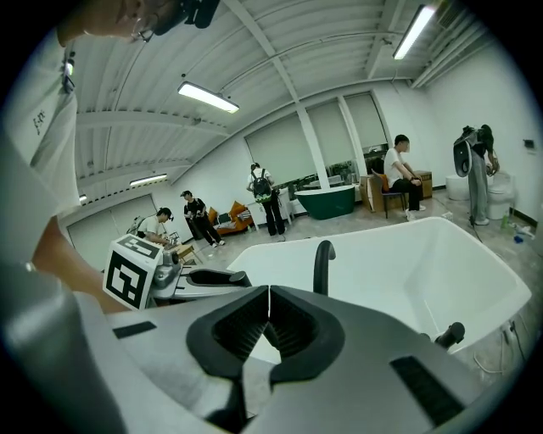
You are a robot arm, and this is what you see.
Which has the larger distance to the camera, the spot at column 203, row 231 or the spot at column 271, row 107?
The spot at column 203, row 231 is more distant.
Which has the larger distance to the camera, the spot at column 303, row 221 or the spot at column 156, row 199?
The spot at column 156, row 199 is more distant.
Which has the larger distance to the camera, the spot at column 369, row 177 or the spot at column 299, row 177?
The spot at column 299, row 177 is more distant.
What's the length of the vector from the spot at column 303, row 221 to the spot at column 271, row 107? In metres, please.
Around 2.64 m, point to point.
